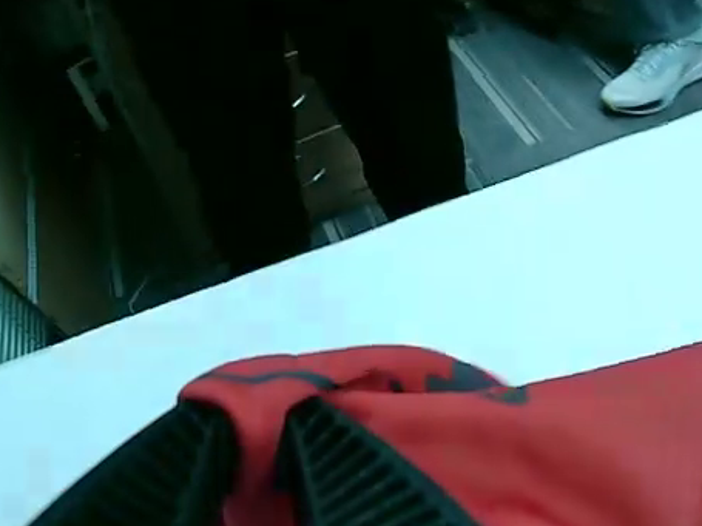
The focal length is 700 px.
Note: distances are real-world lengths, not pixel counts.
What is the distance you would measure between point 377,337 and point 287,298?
0.258 feet

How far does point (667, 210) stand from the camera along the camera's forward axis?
20.32 inches

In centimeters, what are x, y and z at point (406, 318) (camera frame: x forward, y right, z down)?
(49.0, 3.9, 3.9)

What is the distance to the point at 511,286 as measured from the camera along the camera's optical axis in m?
0.494

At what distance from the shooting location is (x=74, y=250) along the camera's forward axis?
1.687m

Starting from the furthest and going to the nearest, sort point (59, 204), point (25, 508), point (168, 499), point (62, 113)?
1. point (62, 113)
2. point (59, 204)
3. point (25, 508)
4. point (168, 499)

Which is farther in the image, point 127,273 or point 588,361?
point 127,273

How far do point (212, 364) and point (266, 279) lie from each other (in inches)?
3.23

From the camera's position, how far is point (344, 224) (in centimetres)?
167.3

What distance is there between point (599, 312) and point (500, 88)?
1588 millimetres

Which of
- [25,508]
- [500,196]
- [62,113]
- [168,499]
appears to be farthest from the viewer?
[62,113]

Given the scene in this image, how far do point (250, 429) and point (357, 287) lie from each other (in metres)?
0.393

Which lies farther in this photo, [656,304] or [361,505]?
[656,304]

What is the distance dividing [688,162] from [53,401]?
50.0cm

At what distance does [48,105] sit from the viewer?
199.8cm

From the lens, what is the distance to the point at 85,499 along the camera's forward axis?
0.305 feet

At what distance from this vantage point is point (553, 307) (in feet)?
1.566

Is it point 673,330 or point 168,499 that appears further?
point 673,330

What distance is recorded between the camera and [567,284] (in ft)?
1.601

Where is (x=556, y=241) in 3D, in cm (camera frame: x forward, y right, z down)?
(51.4, 14.6, -1.5)

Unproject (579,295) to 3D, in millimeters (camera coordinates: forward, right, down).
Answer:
(481, 153, 22)

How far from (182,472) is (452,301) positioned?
15.82 inches

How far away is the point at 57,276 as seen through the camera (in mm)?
1527
